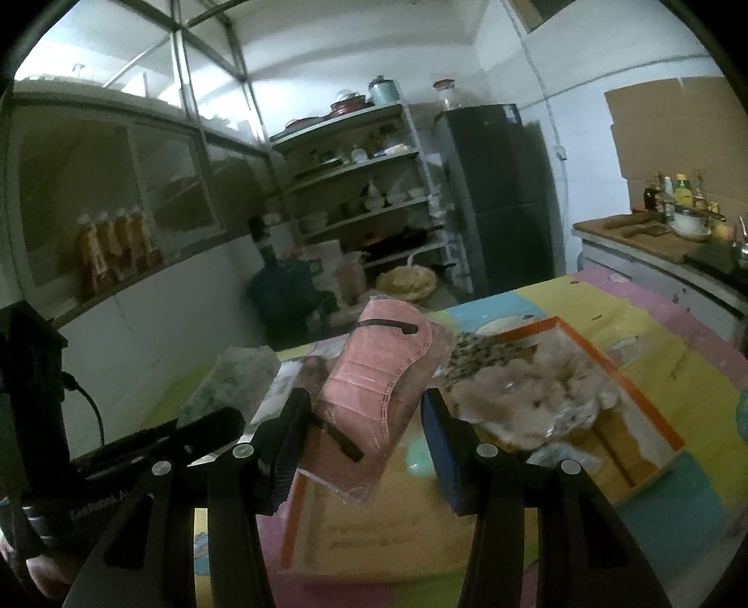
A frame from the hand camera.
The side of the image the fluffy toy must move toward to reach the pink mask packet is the left.
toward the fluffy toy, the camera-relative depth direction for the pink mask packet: farther
